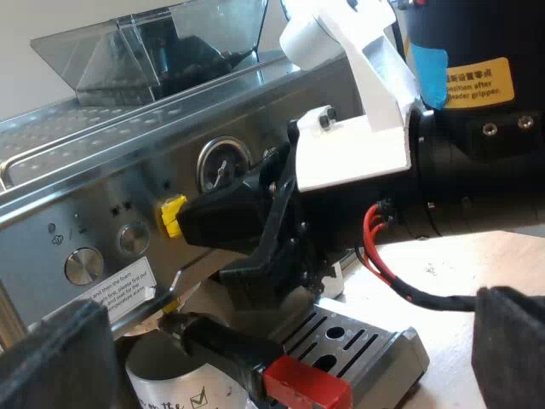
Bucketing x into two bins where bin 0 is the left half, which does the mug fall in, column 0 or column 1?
Column 0.
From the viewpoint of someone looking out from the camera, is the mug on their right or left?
Left.
